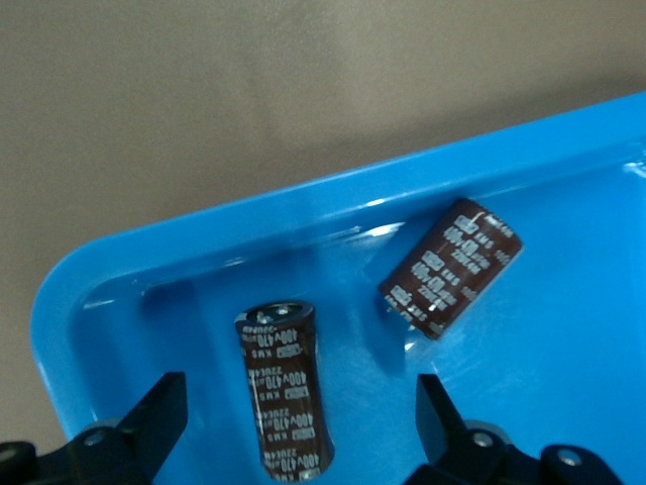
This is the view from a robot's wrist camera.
From the tips of the fingers, how far is it to the dark-brown cylindrical electrolytic capacitor located at column 275, row 330? Answer: Around 49mm.
